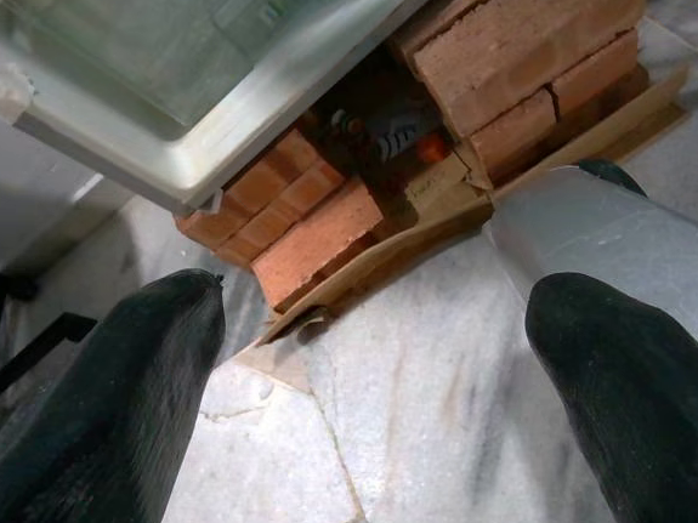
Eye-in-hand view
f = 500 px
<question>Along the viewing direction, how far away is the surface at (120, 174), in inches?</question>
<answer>20.9 inches.</answer>
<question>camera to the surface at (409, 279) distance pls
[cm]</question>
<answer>68.4 centimetres.</answer>
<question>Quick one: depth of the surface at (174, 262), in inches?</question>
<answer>37.0 inches.</answer>
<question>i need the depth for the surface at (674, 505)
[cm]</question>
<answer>5.9 centimetres.</answer>
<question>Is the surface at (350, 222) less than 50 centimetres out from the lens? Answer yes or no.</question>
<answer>No.</answer>
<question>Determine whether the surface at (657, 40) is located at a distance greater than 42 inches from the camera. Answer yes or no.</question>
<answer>No.</answer>
